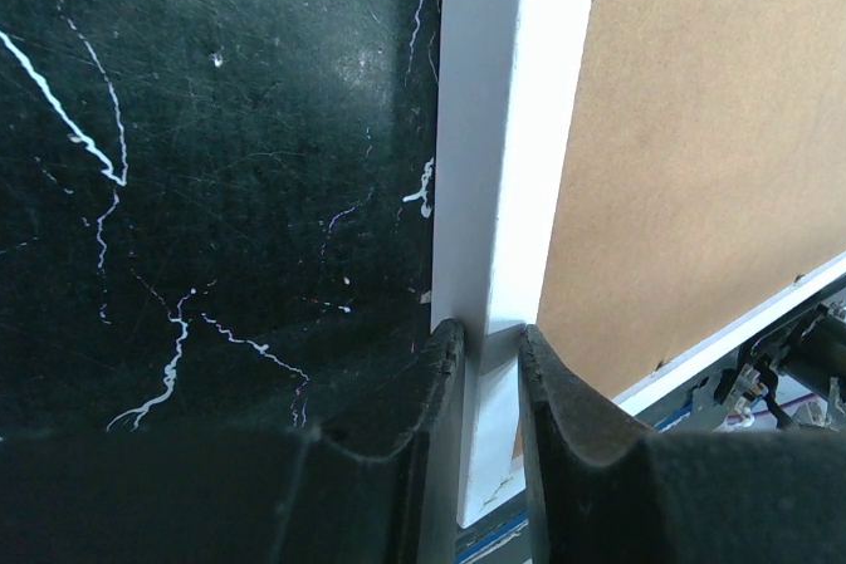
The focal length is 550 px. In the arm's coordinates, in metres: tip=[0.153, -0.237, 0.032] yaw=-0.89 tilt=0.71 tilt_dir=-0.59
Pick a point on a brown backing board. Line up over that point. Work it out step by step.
Brown backing board: at (766, 73)
Spot straight below the gripper: (490, 332)
Gap right in the image ~ 0.113 m
Gap up in the image ~ 0.047 m
Image right, in the arm's axes = (cos(yaw), sin(yaw)) = (cos(-0.89), sin(-0.89)) = (0.629, -0.777)
Image up, in the arm's axes = (-sin(yaw), cos(yaw)) = (0.777, 0.629)
Move = gap right * image right + gap up * image up = 0.113 * (0.629, -0.777) + 0.047 * (0.777, 0.629) = (0.108, -0.058) m
Goal = tip + move = (0.153, -0.237) + (0.108, -0.058) = (0.261, -0.295) m
Distance to move = sqrt(0.108**2 + (-0.058)**2) = 0.123 m
Already lined up (within 0.02 m)? 0.123 >= 0.02, so no
